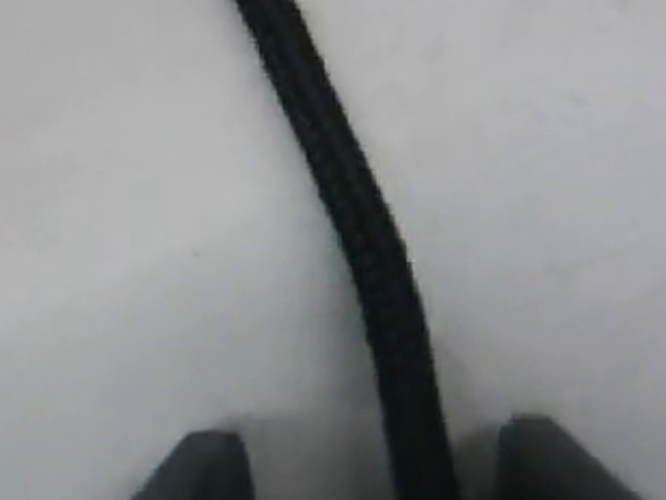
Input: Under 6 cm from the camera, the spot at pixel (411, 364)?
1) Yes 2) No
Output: 2
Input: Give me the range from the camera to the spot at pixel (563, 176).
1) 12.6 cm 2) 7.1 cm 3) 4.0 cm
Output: 1
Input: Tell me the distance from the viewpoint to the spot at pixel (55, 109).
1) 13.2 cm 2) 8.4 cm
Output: 1
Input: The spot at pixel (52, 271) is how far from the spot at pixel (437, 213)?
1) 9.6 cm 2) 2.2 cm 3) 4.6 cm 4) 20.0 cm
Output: 3
